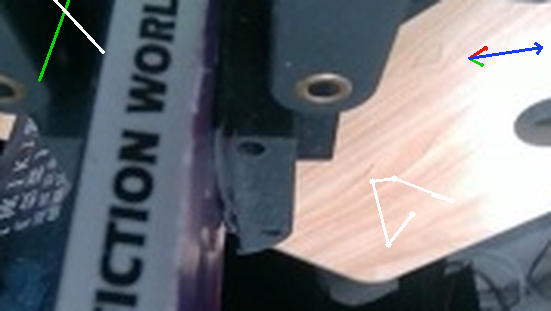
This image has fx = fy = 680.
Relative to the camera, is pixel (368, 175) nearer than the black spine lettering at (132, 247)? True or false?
false
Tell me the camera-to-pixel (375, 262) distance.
57.5cm
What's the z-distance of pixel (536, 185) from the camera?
46.1cm
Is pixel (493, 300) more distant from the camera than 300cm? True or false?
false
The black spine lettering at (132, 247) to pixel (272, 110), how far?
3.2cm
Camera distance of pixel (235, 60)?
8.2cm
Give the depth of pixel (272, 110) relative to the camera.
8.2cm
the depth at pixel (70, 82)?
7.9cm
